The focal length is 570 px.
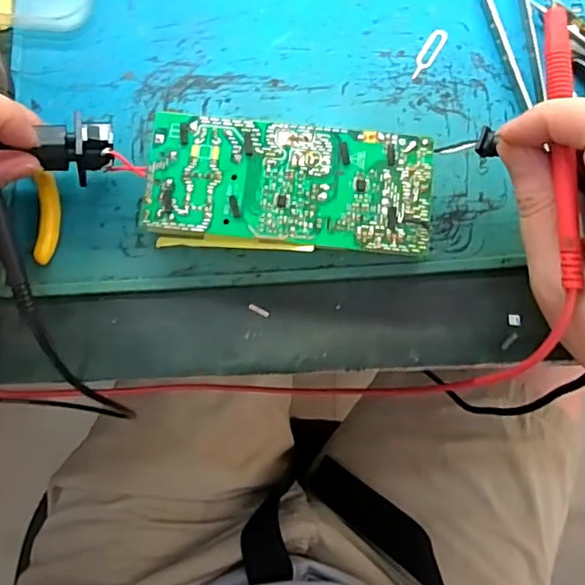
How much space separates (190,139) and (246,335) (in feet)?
0.321

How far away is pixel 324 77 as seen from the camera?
289 mm

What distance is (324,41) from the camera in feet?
0.956

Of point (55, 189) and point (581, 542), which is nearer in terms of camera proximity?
point (55, 189)

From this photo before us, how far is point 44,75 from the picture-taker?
0.949 ft

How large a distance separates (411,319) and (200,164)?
125 mm

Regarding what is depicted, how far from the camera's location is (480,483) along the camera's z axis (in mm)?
515

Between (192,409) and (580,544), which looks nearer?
(192,409)

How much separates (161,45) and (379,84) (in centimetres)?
12.1

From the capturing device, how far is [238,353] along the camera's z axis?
0.279 m

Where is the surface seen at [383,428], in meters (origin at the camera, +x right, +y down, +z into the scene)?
(0.083, 0.119, 0.557)

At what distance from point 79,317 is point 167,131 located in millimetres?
101

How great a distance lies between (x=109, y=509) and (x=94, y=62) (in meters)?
0.320

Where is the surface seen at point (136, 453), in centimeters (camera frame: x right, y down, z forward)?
(-11.9, 11.7, 45.9)

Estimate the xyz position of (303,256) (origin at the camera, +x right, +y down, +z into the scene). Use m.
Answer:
(0.005, -0.020, 0.280)

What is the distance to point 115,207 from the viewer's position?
0.931 feet

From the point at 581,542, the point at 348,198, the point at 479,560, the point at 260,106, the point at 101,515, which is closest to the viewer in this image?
the point at 348,198

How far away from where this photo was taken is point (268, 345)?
0.280 metres

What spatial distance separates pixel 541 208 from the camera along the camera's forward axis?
0.742ft

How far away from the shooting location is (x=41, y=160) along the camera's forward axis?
243 millimetres

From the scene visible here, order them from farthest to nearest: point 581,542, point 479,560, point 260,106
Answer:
point 581,542, point 479,560, point 260,106

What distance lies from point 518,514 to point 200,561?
259 mm

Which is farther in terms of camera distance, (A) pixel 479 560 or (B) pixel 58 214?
(A) pixel 479 560
